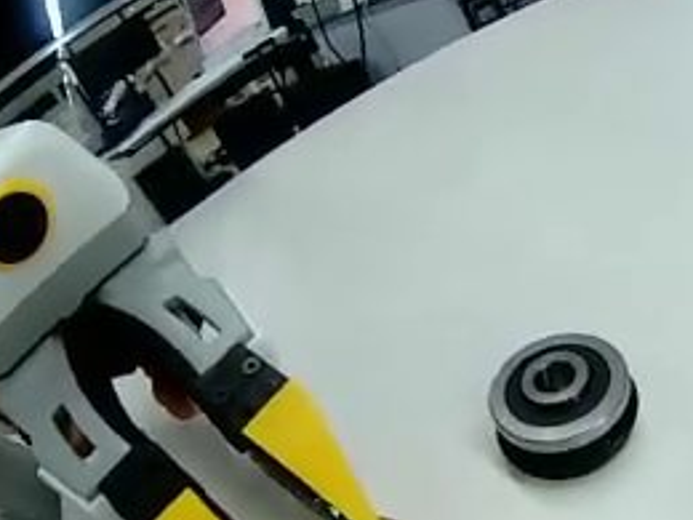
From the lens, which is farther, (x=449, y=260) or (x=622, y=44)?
(x=622, y=44)

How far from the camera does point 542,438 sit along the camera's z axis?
13.8 cm

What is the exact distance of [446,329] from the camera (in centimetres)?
22.7

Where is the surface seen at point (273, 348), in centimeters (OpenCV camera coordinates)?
(-3.7, 4.4, 28.2)

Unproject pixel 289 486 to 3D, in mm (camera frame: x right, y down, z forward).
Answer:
(-17, 63, 149)

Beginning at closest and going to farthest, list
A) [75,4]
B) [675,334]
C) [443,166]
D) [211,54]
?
[675,334]
[443,166]
[211,54]
[75,4]

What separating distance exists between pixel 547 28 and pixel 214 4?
50.1 centimetres

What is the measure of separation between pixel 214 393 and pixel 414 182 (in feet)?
0.827

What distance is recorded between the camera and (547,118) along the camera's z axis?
361 mm

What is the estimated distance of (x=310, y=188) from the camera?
46.9 cm

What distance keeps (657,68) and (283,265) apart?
30.9 cm

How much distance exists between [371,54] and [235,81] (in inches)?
74.13

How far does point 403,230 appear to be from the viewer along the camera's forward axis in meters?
0.321

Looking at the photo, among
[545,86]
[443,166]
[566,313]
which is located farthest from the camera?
[545,86]

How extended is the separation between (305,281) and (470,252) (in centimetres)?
10.4

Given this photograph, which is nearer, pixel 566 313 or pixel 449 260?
pixel 566 313

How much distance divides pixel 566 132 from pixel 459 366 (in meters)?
0.201

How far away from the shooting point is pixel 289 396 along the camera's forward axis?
0.496 ft

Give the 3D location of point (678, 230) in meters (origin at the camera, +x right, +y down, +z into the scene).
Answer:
(0.136, -0.017, 0.206)

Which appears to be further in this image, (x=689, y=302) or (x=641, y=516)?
(x=689, y=302)

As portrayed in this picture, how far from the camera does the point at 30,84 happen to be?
4563 mm

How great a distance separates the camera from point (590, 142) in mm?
306

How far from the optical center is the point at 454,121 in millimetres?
442
